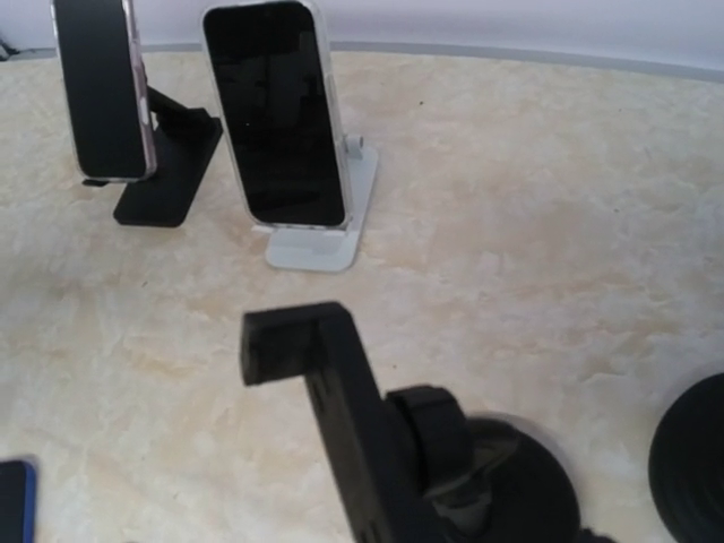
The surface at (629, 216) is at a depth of 14.5 in.
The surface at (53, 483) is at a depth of 14.3 in.
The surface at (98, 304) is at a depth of 17.0 in.
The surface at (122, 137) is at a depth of 15.9 in.
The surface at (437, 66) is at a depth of 19.0 in.
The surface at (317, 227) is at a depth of 14.9 in.
